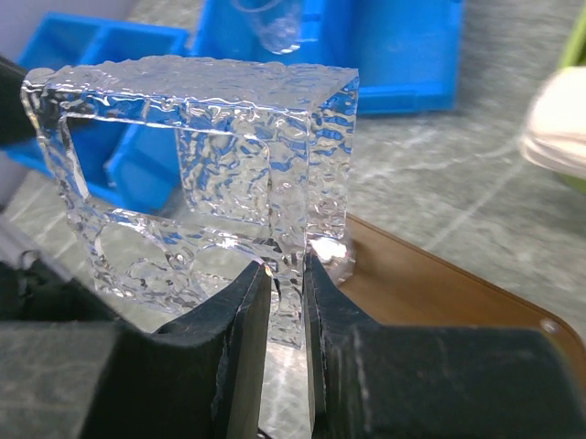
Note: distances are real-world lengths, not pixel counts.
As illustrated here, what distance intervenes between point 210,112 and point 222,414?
0.077 metres

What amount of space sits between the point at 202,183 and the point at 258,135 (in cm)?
11.5

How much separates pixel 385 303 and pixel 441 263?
0.068 m

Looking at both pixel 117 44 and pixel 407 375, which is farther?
pixel 117 44

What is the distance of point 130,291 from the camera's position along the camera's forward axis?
0.526 feet

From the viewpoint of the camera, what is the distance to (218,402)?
61 millimetres

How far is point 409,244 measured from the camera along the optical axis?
374 millimetres

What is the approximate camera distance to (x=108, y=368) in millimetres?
32

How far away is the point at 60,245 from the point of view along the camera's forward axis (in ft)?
1.867

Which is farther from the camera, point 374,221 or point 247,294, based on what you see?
point 374,221

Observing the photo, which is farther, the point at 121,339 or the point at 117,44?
the point at 117,44

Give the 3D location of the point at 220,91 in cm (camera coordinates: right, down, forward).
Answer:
(-2.5, -4.0, 11.4)

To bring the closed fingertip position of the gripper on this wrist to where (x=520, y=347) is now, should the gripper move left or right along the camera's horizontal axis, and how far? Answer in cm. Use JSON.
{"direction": "right", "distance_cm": 2.5}

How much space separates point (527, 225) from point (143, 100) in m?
0.385

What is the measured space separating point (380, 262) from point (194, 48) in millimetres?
335

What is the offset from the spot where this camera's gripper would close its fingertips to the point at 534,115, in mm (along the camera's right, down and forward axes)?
(182, -95, 119)

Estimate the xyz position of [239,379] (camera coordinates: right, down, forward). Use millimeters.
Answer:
(-12, 32, 70)

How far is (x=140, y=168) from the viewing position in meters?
0.456

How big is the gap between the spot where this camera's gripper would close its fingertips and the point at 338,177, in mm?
58

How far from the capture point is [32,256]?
0.567m

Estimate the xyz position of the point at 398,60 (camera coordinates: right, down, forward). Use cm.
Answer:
(12.9, -20.4, 46.7)

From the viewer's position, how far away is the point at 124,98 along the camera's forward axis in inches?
4.34

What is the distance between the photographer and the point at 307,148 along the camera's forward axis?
0.326 feet

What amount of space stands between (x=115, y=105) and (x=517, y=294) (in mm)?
381

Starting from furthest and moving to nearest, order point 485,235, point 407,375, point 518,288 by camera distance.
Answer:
1. point 485,235
2. point 518,288
3. point 407,375

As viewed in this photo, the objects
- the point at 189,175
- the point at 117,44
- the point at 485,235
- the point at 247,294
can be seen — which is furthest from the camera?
the point at 117,44

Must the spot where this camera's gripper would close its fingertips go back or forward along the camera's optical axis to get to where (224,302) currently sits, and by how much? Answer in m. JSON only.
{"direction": "back", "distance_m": 0.057}
